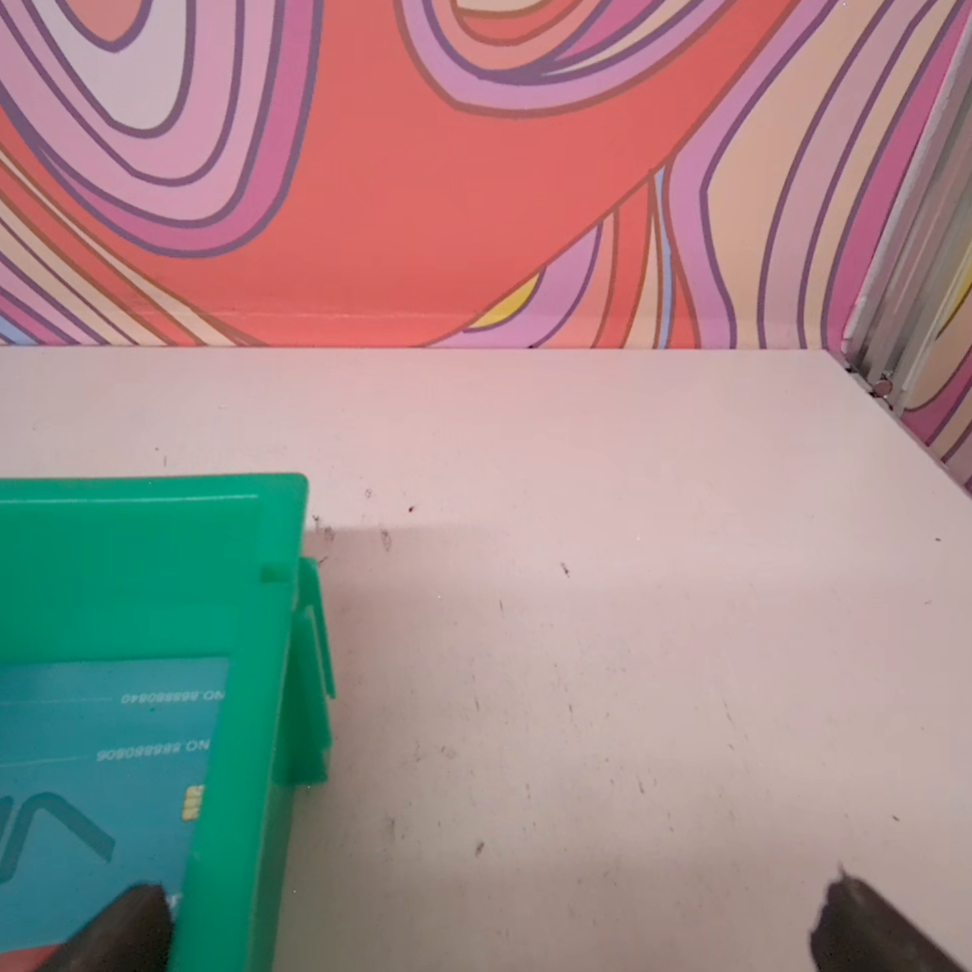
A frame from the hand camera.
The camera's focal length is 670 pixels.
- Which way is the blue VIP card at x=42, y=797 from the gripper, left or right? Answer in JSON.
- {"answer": "left"}
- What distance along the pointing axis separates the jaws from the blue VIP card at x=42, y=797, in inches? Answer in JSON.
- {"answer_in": 2.5}
